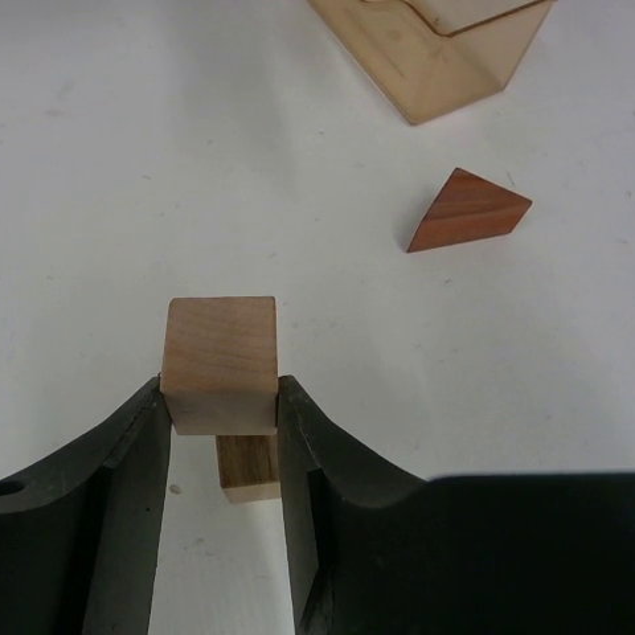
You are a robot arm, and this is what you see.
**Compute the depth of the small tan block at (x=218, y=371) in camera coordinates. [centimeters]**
Approx. 13.2cm

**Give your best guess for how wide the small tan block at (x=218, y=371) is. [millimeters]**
Approx. 29mm

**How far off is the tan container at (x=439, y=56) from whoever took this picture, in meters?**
Approx. 0.272m

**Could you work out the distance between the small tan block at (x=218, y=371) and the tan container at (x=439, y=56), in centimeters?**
Approx. 23.4cm

